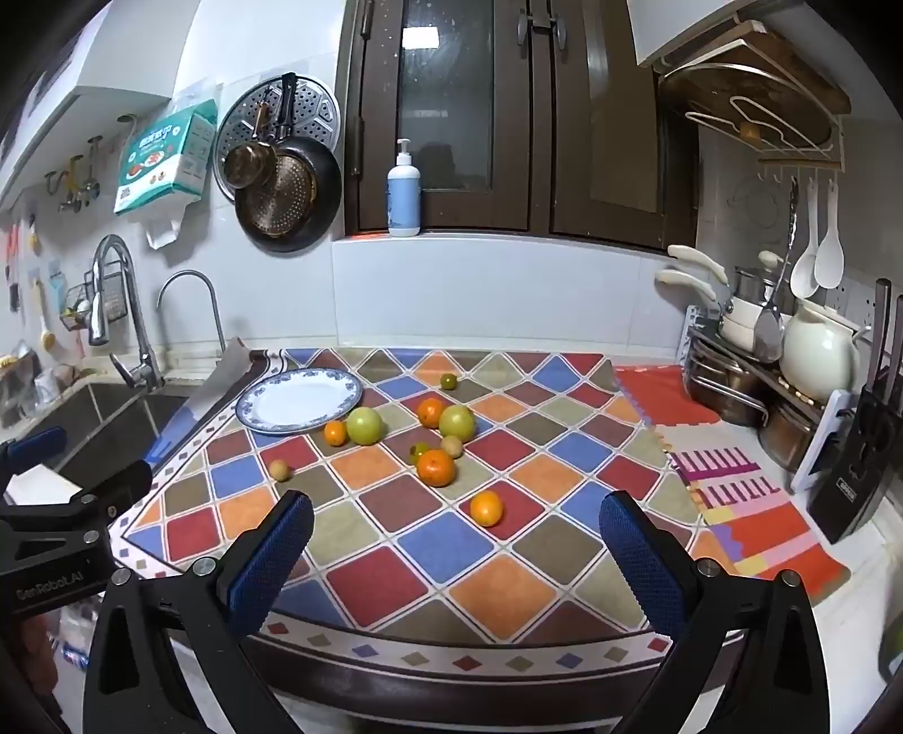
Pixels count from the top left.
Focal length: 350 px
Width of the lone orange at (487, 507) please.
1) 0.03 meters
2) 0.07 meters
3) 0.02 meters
1)
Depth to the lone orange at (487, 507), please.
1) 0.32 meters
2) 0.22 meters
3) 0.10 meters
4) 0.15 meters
1)
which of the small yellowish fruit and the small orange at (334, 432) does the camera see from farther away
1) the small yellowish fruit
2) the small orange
2)
